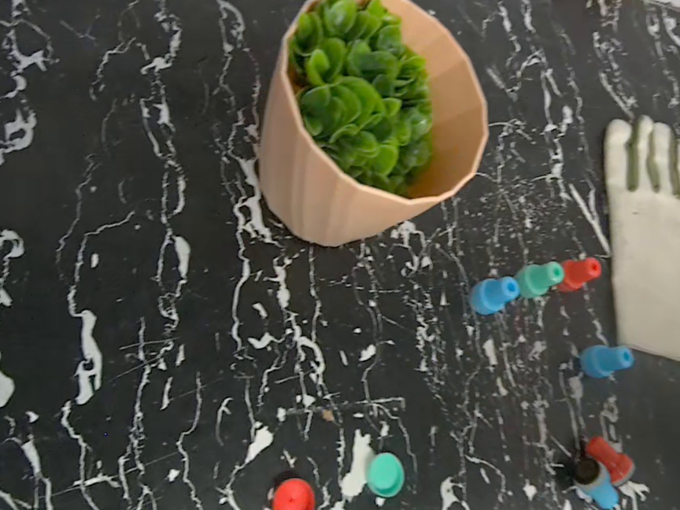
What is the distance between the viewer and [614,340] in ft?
1.59

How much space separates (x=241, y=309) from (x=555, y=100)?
1.306ft

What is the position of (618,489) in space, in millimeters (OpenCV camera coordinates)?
(235, 185, 437)

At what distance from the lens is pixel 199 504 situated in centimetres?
31.7

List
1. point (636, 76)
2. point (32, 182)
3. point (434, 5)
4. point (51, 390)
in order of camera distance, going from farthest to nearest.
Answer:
point (636, 76) > point (434, 5) > point (32, 182) > point (51, 390)

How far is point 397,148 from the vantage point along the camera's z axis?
314 millimetres

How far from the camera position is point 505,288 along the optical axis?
0.41 metres

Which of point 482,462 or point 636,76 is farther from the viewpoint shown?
point 636,76

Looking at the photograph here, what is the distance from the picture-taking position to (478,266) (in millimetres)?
450

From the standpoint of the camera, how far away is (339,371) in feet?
1.23

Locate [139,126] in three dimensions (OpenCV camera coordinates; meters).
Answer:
(-0.139, -0.084, 0.372)

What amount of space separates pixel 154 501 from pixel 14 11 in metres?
0.31

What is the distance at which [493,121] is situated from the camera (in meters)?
0.51

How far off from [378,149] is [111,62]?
0.21 m

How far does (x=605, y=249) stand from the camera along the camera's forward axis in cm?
51.6

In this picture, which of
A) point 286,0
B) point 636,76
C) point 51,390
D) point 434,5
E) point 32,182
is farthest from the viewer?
point 636,76

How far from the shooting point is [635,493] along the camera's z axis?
442 millimetres

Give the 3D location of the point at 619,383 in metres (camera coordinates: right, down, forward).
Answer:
(0.253, 0.109, 0.471)

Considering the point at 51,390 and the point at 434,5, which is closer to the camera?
the point at 51,390

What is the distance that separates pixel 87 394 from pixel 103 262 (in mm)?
76

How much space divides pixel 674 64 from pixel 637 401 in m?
0.43

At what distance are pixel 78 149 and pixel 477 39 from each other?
1.263ft

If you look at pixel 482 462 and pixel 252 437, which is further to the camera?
pixel 482 462
